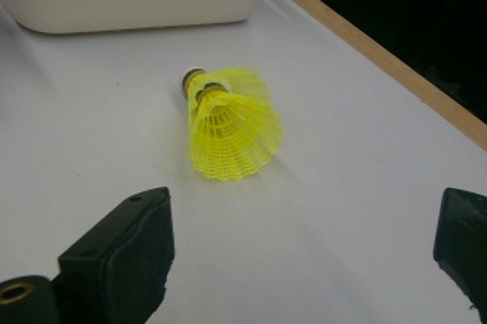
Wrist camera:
To fit around the mid-table shuttlecock, the fingers should spread 6.3 cm.
Measured from the camera, the mid-table shuttlecock is 25.3 cm away.
